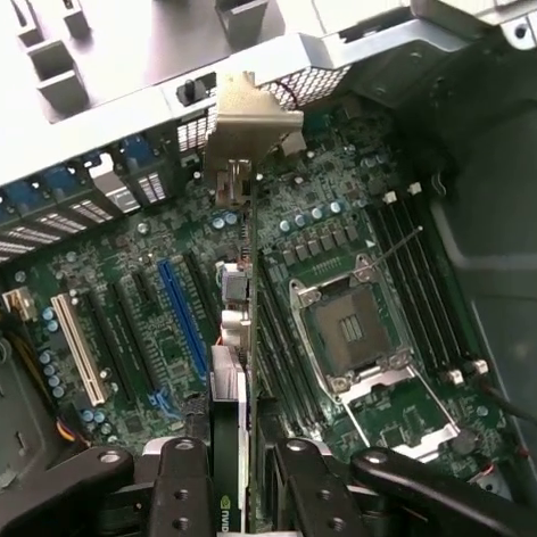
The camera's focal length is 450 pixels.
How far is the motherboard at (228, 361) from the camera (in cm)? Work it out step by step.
Physical size ≈ 30.3 cm
Opposite edges: (84, 421), (450, 269)
Size in pixels = √((450 − 84)² + (421 − 269)²) = 396 px
Depth = focal length × physical size ÷ size in pixels = 450 × 30.3 ÷ 396 = 34.4 cm
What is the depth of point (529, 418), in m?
0.296
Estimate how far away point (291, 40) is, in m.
0.194
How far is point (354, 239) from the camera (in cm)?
33.9
